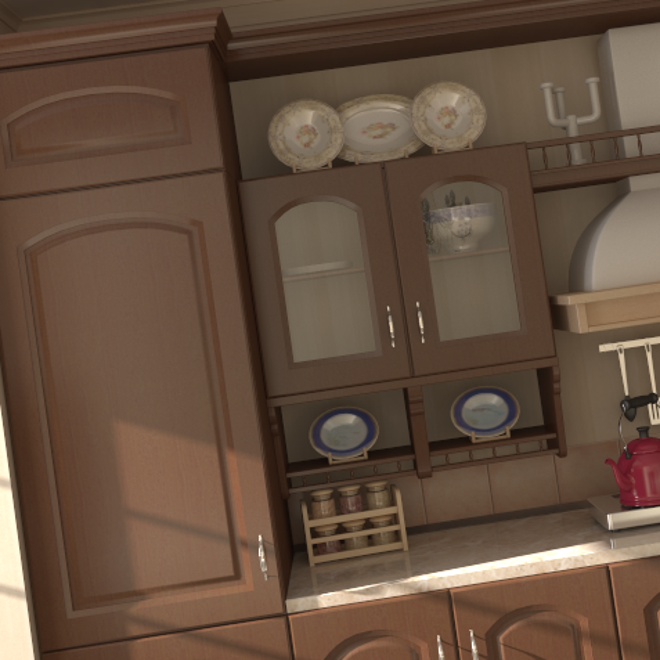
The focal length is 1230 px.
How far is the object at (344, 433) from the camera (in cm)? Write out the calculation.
Edges: (309, 433), (378, 433)
True size ≈ 19.9 cm
Apparent size = 378 - 309 = 69 px
Distance from the camera = focal length × true size / apparent size = 1230 × 19.9 / 69 = 354.7 cm
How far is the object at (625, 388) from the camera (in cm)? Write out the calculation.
Edges: (621, 347), (628, 419)
True size ≈ 21.7 cm
Apparent size = √((628 - 621)² + (419 - 347)²) = 72 px
Distance from the camera = focal length × true size / apparent size = 1230 × 21.7 / 72 = 370.7 cm
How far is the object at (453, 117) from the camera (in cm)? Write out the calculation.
Edges: (411, 117), (486, 117)
True size ≈ 21.3 cm
Apparent size = 486 - 411 = 75 px
Distance from the camera = focal length × true size / apparent size = 1230 × 21.3 / 75 = 349.3 cm
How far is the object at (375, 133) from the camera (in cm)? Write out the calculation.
Edges: (344, 142), (423, 143)
True size ≈ 22.9 cm
Apparent size = √((423 - 344)² + (143 - 142)²) = 79 px
Distance from the camera = focal length × true size / apparent size = 1230 × 22.9 / 79 = 356.5 cm
